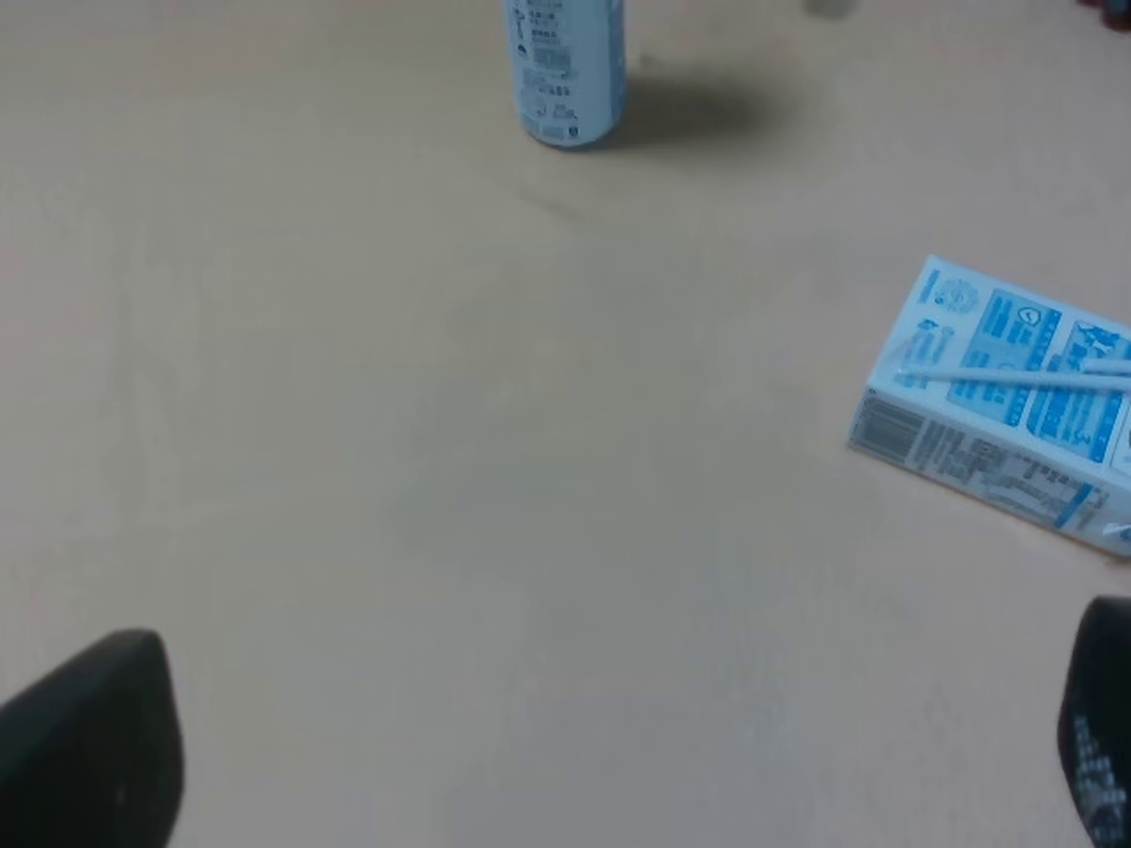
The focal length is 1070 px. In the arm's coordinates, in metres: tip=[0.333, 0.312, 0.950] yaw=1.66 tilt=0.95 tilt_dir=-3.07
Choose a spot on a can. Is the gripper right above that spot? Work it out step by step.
Can: pixel (568, 43)
Going straight down, the gripper lands: below the picture
Offset right in the picture ≈ 0.001 m
Offset up in the picture ≈ 0.313 m
Picture right, in the arm's axes = (cos(yaw), sin(yaw)) = (cos(1.66), sin(1.66)) = (-0.089, 0.996)
Picture up, in the arm's axes = (-sin(yaw), cos(yaw)) = (-0.996, -0.089)
Move = offset right × picture right + offset up × picture up = 0.001 × (-0.089, 0.996) + 0.313 × (-0.996, -0.089) = (-0.312, -0.027) m
Goal = tip + move = (0.333, 0.312) + (-0.312, -0.027) = (0.021, 0.285) m
Length of the move = √((-0.312)² + (-0.027)²) = 0.313 m
Lined up (within 0.02 m)? 0.313 ≥ 0.02, so no
